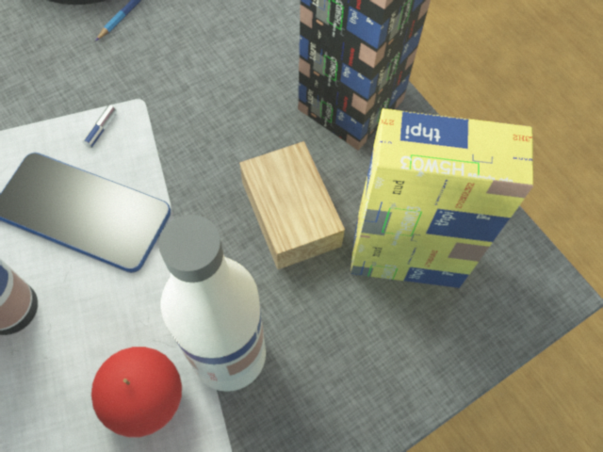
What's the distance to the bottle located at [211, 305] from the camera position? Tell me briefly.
Roughly 366 millimeters.
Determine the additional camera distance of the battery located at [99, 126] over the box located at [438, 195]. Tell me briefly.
191 millimeters.
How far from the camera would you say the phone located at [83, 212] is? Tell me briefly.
574 millimeters.
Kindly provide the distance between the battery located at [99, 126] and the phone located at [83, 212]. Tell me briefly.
87 millimeters
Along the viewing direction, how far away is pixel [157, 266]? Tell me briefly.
Maybe 563 millimeters.
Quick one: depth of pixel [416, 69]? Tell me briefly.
Close to 1639 millimeters.
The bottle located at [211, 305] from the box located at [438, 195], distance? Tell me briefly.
My estimate is 159 millimeters.
